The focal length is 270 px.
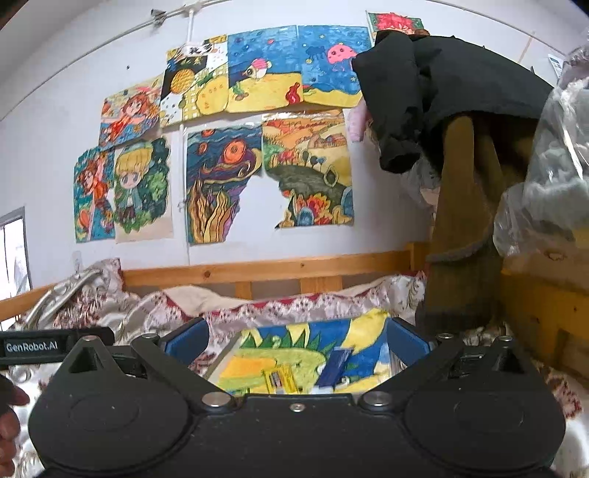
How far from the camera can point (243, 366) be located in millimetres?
548

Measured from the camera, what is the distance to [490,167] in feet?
1.110

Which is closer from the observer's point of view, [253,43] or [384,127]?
[384,127]

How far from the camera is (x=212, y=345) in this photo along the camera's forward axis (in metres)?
0.669

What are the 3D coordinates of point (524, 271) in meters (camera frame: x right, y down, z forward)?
(0.377, 0.029, 0.344)

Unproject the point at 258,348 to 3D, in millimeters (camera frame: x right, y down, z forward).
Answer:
(-91, 220, 607)

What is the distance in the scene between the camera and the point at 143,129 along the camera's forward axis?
803 millimetres

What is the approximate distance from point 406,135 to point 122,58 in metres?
1.208

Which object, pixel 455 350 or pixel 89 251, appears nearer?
pixel 455 350

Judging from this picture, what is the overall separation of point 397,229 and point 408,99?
476 millimetres

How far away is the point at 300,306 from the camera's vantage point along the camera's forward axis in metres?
0.682

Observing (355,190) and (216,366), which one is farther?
(355,190)

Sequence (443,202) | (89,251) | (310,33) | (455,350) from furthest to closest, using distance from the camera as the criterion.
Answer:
(89,251) > (310,33) > (443,202) > (455,350)

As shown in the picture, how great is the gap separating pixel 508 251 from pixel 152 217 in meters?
0.955

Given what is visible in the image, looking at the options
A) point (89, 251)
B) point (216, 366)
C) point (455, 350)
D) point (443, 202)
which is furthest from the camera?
point (89, 251)

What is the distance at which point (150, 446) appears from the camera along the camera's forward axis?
3.6cm

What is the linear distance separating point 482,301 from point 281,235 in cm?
59.9

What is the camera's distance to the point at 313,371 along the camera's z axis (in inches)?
19.04

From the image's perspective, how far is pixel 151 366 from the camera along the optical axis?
66 mm

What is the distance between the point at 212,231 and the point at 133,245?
320 mm

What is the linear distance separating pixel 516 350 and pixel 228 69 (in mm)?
1019

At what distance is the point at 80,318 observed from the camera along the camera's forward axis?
1.785 feet

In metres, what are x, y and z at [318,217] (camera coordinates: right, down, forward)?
(0.061, -0.108, 0.825)
